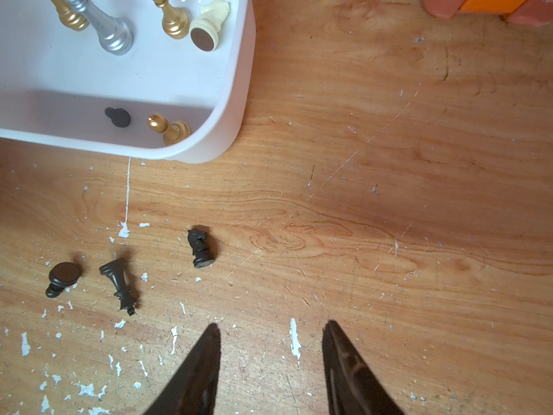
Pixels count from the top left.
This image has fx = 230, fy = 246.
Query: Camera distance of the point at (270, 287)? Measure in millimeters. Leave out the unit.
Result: 194
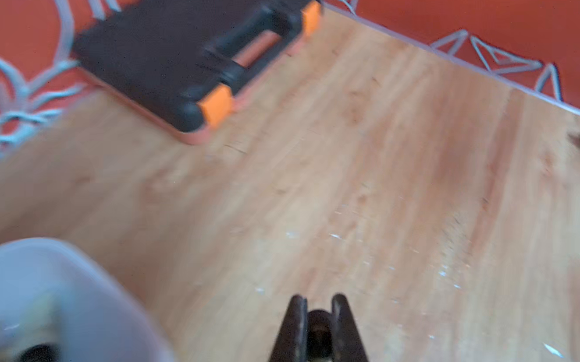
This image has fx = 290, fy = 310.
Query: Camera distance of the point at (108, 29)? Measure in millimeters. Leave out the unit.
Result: 347
